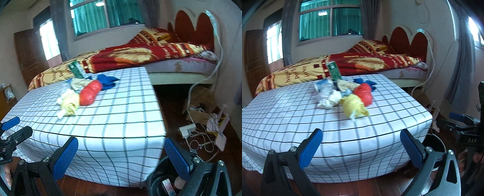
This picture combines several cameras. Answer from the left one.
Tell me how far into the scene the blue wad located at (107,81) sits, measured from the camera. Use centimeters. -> About 41.3 centimeters.
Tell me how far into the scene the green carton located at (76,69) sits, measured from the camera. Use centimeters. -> About 42.8 centimeters.
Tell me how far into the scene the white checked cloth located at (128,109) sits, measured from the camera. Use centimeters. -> About 26.9 centimeters.
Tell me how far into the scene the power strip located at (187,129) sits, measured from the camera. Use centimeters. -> About 58.4 centimeters.
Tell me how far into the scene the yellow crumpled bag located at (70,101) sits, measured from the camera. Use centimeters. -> About 27.9 centimeters.
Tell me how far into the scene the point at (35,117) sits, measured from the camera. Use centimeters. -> About 33.5 centimeters.
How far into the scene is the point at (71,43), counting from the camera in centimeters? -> About 194.6 centimeters.
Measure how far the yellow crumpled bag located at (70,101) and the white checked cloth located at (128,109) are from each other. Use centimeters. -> About 17.1 centimeters.
